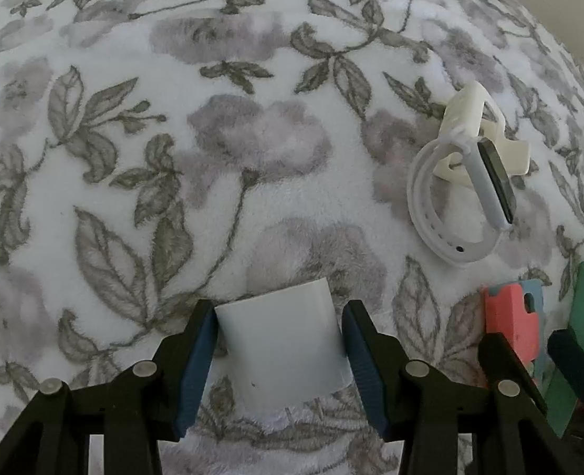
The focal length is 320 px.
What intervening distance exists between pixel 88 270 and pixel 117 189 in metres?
0.040

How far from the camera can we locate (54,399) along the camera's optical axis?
0.189 feet

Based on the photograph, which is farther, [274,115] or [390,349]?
[274,115]

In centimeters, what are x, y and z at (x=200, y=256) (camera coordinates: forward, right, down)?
(13.4, -3.9, 0.8)

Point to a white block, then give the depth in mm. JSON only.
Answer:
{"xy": [284, 349], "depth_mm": 106}

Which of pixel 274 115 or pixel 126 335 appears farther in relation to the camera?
pixel 274 115

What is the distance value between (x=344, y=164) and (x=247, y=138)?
48mm

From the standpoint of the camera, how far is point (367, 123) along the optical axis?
0.158 m

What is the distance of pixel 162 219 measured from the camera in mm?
134

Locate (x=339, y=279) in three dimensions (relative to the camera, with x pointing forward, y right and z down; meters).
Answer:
(0.141, 0.021, 0.018)

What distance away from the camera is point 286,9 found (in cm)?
16.6

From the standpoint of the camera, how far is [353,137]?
0.155 meters

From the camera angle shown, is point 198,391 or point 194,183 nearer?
point 198,391

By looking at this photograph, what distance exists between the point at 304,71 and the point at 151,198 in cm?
10.3

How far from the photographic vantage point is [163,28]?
14.8 centimetres

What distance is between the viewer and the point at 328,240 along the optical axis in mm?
144

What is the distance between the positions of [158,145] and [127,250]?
0.051 meters

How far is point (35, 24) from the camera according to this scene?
140 millimetres
